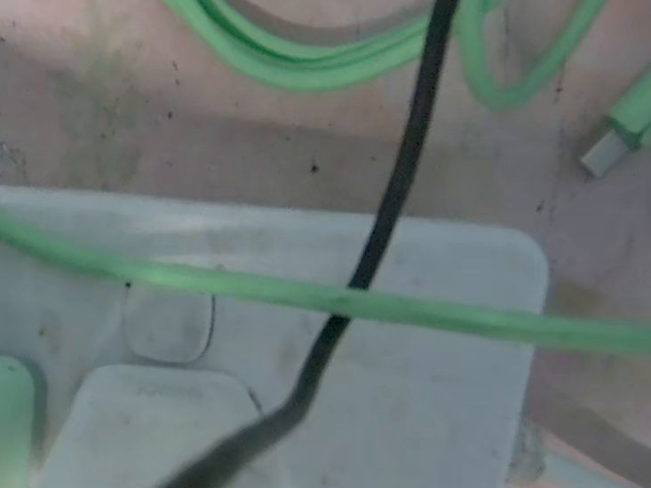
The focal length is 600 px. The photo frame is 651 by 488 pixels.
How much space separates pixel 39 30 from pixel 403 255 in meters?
0.087

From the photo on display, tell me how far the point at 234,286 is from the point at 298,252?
1.3cm

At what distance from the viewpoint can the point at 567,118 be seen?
14.3 centimetres

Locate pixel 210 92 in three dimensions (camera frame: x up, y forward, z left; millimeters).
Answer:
(30, 131, 25)

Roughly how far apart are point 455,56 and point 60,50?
3.15 inches

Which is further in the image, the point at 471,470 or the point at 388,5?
the point at 388,5

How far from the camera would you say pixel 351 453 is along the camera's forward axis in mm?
107

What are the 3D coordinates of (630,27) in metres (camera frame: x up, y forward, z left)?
(0.036, 0.144, -0.053)

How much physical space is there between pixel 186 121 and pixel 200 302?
0.045 metres

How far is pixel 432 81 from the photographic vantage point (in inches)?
5.24

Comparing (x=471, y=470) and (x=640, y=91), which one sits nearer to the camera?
(x=471, y=470)

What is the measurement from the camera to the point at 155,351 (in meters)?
0.100

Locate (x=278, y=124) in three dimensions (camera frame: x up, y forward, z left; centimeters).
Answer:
(2.3, 13.4, 1.1)

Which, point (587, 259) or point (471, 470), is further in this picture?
point (587, 259)

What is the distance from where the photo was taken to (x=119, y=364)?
3.86 inches

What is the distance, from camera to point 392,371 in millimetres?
108

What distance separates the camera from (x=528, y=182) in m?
0.142

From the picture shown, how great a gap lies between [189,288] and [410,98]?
2.45 inches

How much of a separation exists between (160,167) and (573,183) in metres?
0.083

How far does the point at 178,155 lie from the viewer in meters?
0.131

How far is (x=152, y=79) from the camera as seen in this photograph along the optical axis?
0.129 m
